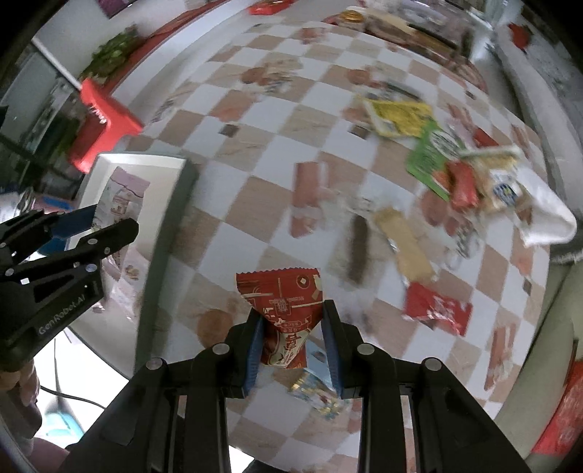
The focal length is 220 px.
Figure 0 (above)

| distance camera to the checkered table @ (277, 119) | 270 mm |
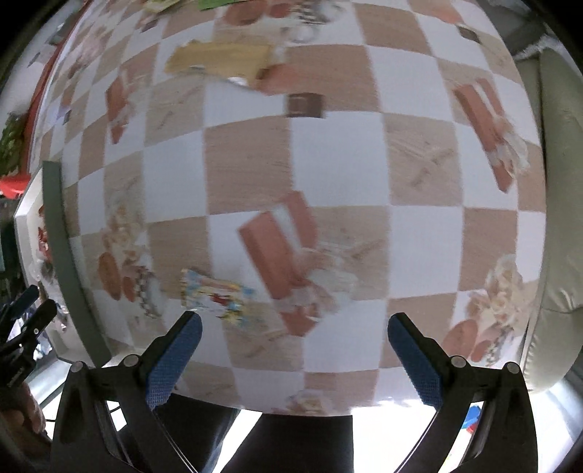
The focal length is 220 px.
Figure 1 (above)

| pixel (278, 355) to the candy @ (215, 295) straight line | 71 mm |
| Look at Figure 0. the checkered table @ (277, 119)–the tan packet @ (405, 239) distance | 224 mm |
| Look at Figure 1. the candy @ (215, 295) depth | 152 mm |
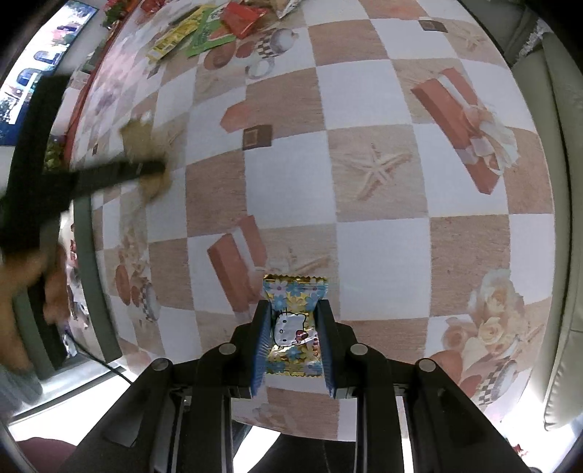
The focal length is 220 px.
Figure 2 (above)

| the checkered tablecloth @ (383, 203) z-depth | 134 mm |
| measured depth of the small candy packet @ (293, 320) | 112 mm |
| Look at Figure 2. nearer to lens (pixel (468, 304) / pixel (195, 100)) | pixel (468, 304) |
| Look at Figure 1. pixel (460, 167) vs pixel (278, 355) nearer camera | pixel (460, 167) |
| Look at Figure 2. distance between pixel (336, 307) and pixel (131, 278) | 234 mm |
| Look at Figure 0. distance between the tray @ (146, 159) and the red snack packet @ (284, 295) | 293 mm |
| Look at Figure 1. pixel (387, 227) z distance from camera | 141 mm |
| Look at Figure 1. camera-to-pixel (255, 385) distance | 178 mm |
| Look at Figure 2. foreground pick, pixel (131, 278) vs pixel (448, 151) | pixel (448, 151) |
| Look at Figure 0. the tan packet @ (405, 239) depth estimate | 218 mm |
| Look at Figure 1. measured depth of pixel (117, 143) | 150 mm |
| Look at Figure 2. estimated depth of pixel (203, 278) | 180 mm |
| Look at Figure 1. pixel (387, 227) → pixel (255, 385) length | 175 mm |
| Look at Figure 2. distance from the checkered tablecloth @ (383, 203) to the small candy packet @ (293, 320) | 90 mm |
